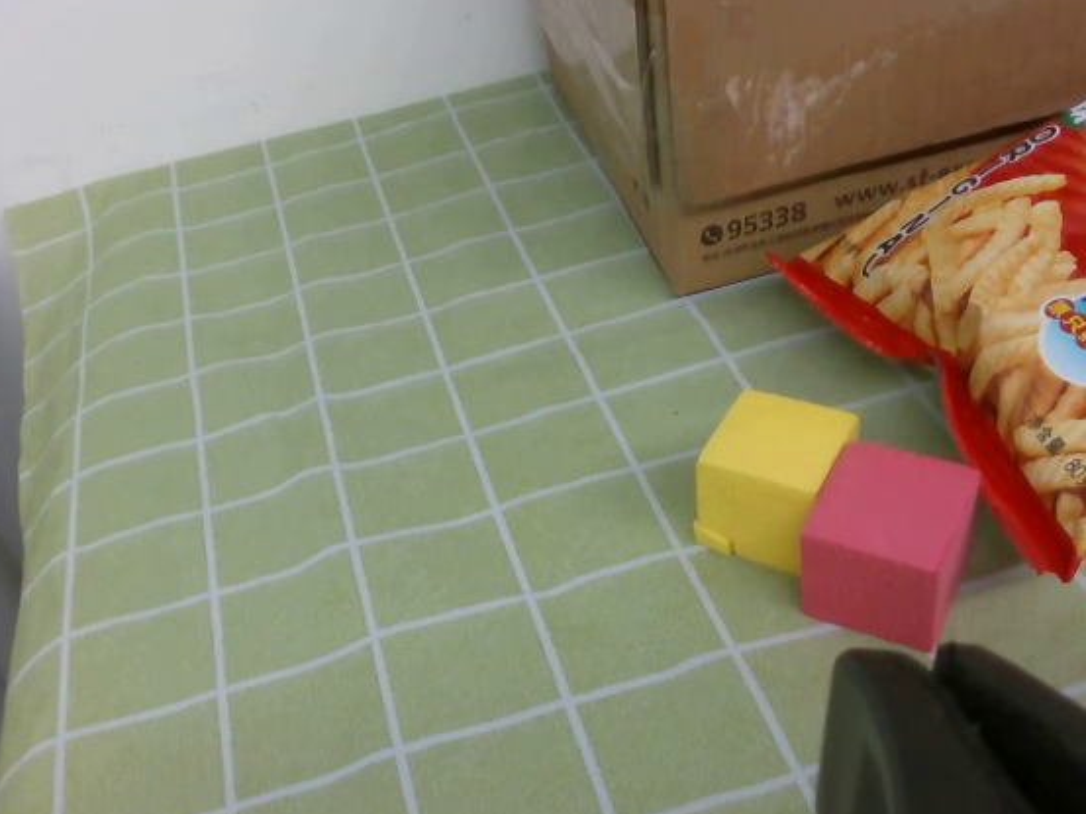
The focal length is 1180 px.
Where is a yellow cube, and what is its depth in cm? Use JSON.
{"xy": [775, 448], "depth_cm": 34.0}
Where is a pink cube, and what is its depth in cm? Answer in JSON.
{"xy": [887, 536], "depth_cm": 31.0}
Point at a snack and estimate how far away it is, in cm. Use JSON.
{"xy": [961, 277], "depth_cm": 35.3}
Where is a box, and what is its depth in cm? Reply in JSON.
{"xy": [757, 97], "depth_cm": 40.2}
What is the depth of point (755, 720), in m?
0.316
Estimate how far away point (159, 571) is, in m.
0.401
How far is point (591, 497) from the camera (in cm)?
38.9
